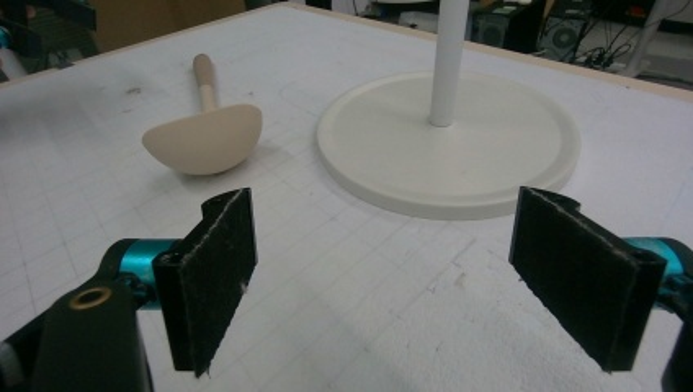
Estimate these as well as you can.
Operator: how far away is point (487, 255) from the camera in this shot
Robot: 200 millimeters
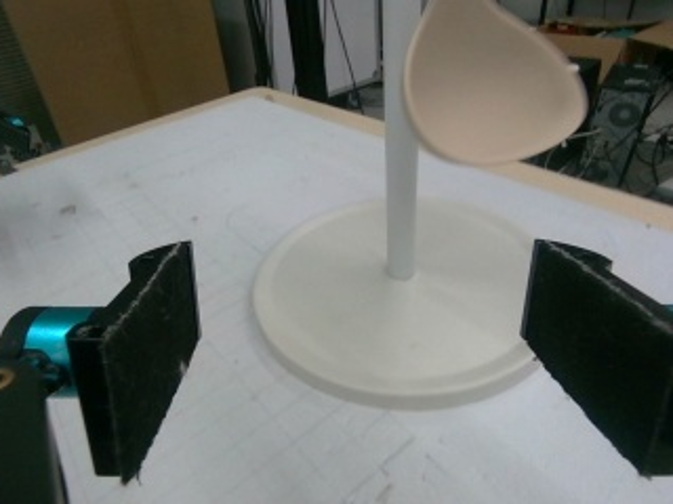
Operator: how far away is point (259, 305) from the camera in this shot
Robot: 302 millimeters
